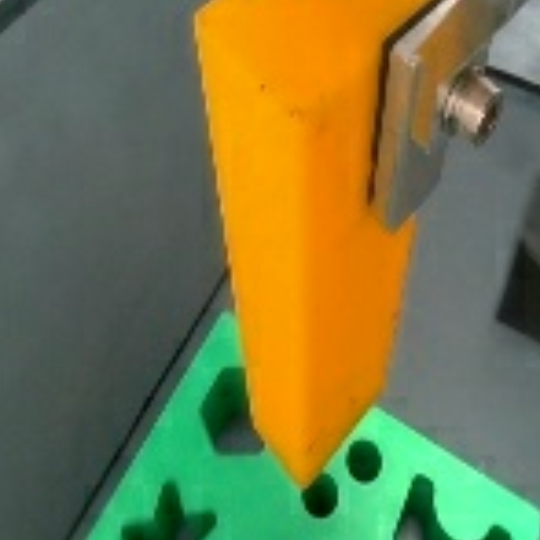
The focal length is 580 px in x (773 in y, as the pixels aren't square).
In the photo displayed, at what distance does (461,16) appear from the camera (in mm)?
112

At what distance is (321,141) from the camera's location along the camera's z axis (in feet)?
0.394

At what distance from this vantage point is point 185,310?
1.506 ft

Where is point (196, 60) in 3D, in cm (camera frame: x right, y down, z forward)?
(-6.1, -13.1, 48.3)

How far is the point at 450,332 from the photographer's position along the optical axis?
1.478 ft

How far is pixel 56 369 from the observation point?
395mm

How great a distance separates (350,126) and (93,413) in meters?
0.332

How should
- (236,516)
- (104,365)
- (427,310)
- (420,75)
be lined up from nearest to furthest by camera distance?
(420,75)
(236,516)
(104,365)
(427,310)

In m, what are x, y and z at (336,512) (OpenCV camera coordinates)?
(0.039, 0.107, 0.340)

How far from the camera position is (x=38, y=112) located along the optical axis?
0.399 m

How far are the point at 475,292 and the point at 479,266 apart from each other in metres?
0.021

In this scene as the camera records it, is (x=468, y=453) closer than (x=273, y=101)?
No

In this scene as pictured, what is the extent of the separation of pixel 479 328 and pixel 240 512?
22.5 centimetres

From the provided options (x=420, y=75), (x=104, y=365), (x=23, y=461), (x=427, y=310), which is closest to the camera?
(x=420, y=75)

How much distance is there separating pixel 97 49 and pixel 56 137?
0.201 ft

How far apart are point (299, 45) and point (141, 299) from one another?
33.8 centimetres

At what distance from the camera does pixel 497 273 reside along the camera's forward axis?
1.556 ft

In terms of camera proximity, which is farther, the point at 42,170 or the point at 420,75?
the point at 42,170

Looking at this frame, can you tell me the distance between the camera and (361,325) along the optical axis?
7.14 inches

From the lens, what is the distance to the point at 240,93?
12.4 centimetres

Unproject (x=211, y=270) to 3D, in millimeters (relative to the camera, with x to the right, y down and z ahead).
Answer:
(-47, 0, 477)

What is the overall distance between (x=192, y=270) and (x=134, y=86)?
11.6cm

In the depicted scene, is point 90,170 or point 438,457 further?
point 90,170
